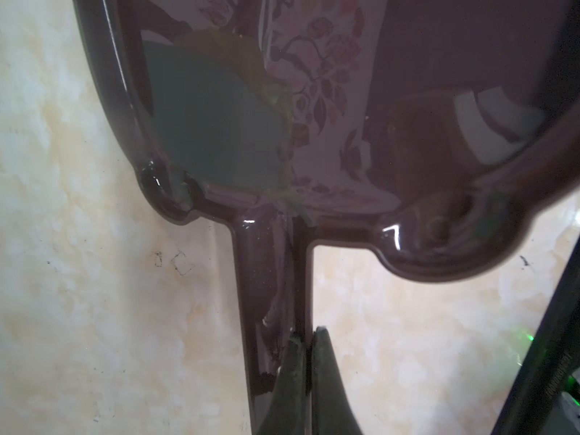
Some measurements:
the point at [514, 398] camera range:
16 centimetres
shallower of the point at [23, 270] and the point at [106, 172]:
the point at [106, 172]
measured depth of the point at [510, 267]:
13 centimetres
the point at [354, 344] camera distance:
16 centimetres
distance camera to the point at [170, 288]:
17 centimetres
